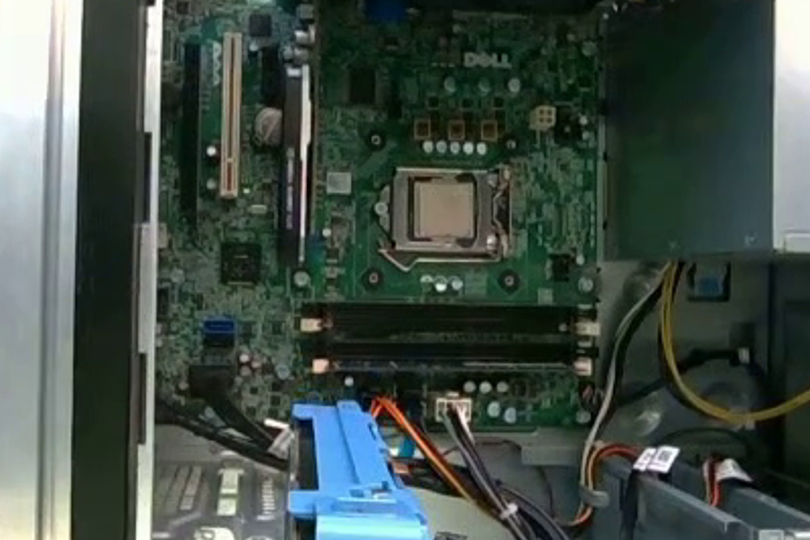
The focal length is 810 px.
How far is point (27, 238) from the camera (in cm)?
43.7
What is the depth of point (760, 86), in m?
0.314
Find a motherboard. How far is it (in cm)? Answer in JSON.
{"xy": [380, 181], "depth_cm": 43.5}
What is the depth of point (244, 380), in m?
0.426
